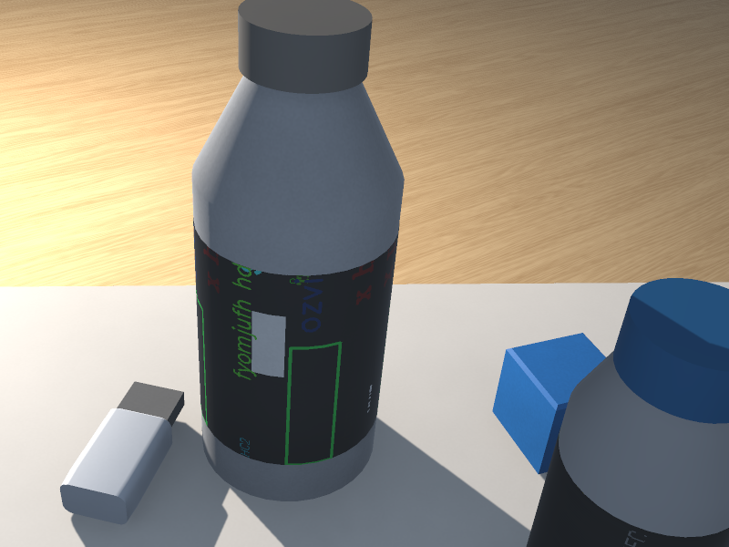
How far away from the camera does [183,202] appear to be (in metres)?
1.000

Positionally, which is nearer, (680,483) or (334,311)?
(680,483)

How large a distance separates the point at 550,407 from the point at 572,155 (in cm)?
98.6

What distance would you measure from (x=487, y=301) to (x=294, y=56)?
0.173 m

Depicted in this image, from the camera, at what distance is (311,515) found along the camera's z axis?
0.243 meters

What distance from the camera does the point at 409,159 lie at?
113.7cm

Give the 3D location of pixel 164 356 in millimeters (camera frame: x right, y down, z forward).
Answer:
(-68, 28, 293)

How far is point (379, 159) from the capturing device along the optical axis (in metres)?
0.203

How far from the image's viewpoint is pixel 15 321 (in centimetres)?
30.2

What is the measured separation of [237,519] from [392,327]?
101mm

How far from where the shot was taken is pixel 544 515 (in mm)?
200

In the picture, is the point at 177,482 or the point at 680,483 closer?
the point at 680,483

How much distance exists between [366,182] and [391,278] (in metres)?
0.035

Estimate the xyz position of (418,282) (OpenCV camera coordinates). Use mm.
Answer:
(57, 9, 905)

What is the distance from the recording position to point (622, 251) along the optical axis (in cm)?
98.8

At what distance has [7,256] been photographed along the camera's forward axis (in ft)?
2.904

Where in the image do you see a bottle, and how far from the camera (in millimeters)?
[294,254], 198 millimeters

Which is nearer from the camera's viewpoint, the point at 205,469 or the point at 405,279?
the point at 205,469
